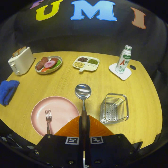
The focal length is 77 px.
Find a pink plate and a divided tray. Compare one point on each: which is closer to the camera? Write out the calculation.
Pink plate: pixel (59, 109), depth ≈ 28.8 cm
Divided tray: pixel (86, 63), depth ≈ 50.2 cm
Comparison: 28.8 < 50.2
Closer to the camera: pink plate
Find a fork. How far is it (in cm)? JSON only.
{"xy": [48, 121], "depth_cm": 24.7}
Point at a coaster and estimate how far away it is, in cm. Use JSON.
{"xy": [126, 75], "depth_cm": 44.2}
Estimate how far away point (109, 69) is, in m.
0.48
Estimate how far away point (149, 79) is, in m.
0.44
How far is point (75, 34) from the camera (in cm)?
49.9
